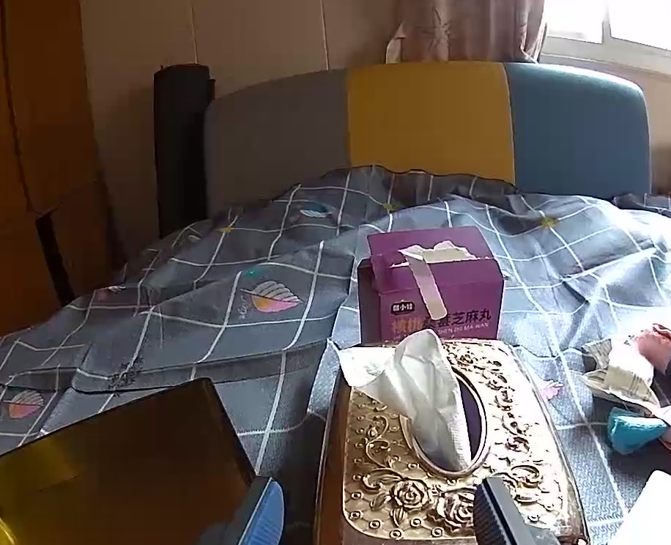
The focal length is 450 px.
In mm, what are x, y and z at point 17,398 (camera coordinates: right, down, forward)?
(-435, 141, 482)

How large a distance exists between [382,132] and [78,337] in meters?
0.777

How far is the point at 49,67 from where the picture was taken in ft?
3.621

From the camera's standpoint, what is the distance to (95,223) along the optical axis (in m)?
1.356

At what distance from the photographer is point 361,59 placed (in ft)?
4.003

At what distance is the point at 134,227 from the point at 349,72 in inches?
36.07

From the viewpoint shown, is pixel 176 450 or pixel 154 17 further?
pixel 154 17

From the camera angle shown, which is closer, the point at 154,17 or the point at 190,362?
the point at 190,362

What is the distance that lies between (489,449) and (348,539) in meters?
0.078

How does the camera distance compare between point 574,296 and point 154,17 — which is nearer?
point 574,296

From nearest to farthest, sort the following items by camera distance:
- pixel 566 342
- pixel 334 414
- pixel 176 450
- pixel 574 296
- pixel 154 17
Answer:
pixel 334 414 → pixel 176 450 → pixel 566 342 → pixel 574 296 → pixel 154 17

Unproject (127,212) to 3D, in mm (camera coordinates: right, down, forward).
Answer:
(-734, -241, 1480)

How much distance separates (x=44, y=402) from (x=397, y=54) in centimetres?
117.1

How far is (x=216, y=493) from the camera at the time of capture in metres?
0.312

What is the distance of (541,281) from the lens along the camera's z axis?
636 millimetres

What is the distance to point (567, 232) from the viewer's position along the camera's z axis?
72.4 centimetres

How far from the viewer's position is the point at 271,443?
14.11 inches

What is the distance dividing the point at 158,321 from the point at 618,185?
104.0cm

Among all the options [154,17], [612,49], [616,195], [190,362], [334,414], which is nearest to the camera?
[334,414]

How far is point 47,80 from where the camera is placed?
110.7cm

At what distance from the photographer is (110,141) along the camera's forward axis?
1398 millimetres

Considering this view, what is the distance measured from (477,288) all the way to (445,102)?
801 millimetres

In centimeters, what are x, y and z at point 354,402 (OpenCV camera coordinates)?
(1.0, 6.9, 23.4)
